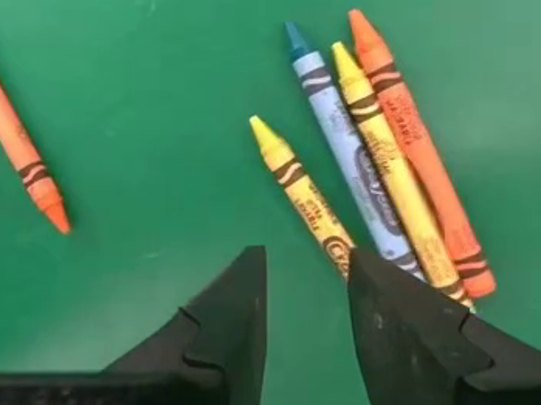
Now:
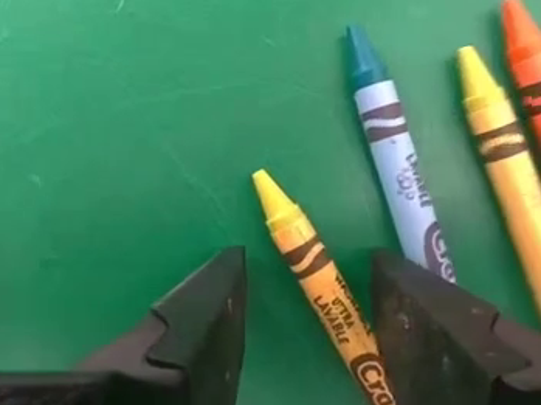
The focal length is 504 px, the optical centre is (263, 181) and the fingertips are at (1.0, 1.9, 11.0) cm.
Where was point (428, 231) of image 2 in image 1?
[357, 152]
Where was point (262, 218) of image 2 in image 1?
[258, 147]
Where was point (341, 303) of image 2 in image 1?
[313, 203]
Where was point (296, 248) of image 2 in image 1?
[280, 167]
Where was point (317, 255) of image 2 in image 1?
[294, 170]
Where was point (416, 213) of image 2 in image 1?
[345, 141]
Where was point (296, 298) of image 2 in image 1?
[283, 201]
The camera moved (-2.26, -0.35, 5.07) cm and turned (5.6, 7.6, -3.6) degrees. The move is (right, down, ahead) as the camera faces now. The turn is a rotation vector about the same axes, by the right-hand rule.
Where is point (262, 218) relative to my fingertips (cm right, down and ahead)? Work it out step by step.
Match in image 1: (258, 147)
Lens distortion: small
With the camera's turn undone = (258, 147) rotated by (-5.6, -7.6, 3.6) degrees = (191, 194)
Disparity in x = 191 - 262 = -71 px
Pixels from centre = 191 - 263 = -72 px
Depth = (focal length * move right - pixels from centre * move ahead) / disparity = (504 * (-2.26) - (-72) * 5.07) / (-71) = (-1139.04 - (-365.04)) / (-71) = -774 / (-71) = 10.9 cm
Right of the camera = (x - centre x) * depth / focal length = (262 - 263) * 10.9 / 504 = 0.0 cm
Down from the camera = (y - centre y) * depth / focal length = (218 - 181) * 10.9 / 504 = 0.8 cm
Offset = (right, down, depth) - fingertips = (0.0, 0.8, 10.9) - (1.0, 1.9, 11.0) = (-1.0, -1.1, -0.1) cm
Would closing now pinch that exact spot? maybe
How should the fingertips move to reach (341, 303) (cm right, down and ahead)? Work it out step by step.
Match in image 1: (313, 203)
Lens distortion: small
With the camera's turn undone = (313, 203) rotated by (-5.6, -7.6, 3.6) degrees = (243, 254)
Disparity in x = 243 - 341 = -98 px
Pixels from centre = 243 - 263 = -20 px
Depth = (focal length * move right - pixels from centre * move ahead) / disparity = (504 * (-2.26) - (-20) * 5.07) / (-98) = (-1139.04 - (-101.4)) / (-98) = -1037.64 / (-98) = 10.6 cm
Right of the camera = (x - centre x) * depth / focal length = (341 - 263) * 10.6 / 504 = 1.6 cm
Down from the camera = (y - centre y) * depth / focal length = (303 - 181) * 10.6 / 504 = 2.6 cm
Offset = (right, down, depth) - fingertips = (1.6, 2.6, 10.6) - (1.0, 1.9, 11.0) = (0.6, 0.7, -0.4) cm
Would closing now pinch that exact spot? yes
